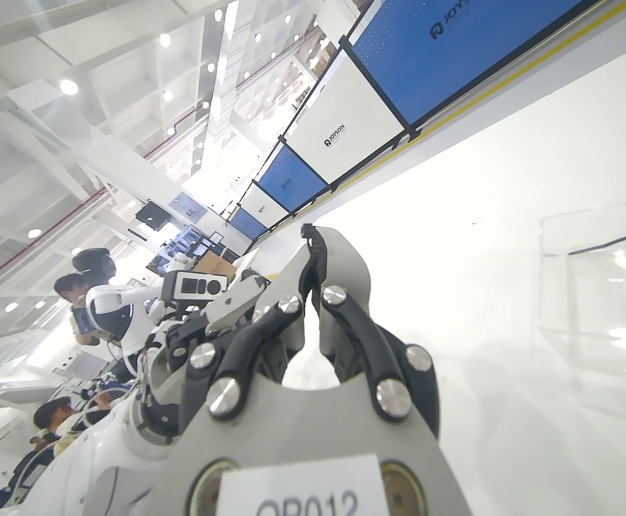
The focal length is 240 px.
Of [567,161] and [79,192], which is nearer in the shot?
[567,161]

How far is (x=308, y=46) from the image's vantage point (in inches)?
214.09

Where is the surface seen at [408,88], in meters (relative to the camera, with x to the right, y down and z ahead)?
(0.791, -1.373, 1.910)

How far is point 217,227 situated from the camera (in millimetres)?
4805

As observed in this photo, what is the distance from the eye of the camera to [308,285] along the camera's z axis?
11.2 centimetres

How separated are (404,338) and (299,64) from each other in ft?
23.434

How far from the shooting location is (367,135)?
2372 millimetres

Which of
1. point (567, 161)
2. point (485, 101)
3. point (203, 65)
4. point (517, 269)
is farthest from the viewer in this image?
point (203, 65)

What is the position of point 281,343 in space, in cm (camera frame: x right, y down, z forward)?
(-1.3, 3.6, 8.3)

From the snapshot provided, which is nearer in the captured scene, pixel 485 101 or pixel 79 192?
pixel 485 101

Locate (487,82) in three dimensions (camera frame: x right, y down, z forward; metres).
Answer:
(1.297, -1.249, 1.676)

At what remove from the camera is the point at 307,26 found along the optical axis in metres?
5.326

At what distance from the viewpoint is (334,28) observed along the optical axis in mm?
4655

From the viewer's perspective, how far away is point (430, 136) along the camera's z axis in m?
1.909

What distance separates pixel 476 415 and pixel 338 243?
0.544ft

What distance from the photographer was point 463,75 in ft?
5.584

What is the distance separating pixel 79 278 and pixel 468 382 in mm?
2190

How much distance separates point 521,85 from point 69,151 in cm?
584.4

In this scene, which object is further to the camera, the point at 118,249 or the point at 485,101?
the point at 118,249

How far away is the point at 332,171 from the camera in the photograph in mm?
2894

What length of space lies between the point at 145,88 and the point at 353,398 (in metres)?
6.449

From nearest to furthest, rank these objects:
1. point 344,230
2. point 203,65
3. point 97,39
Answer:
point 344,230
point 97,39
point 203,65

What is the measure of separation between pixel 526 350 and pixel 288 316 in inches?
7.34
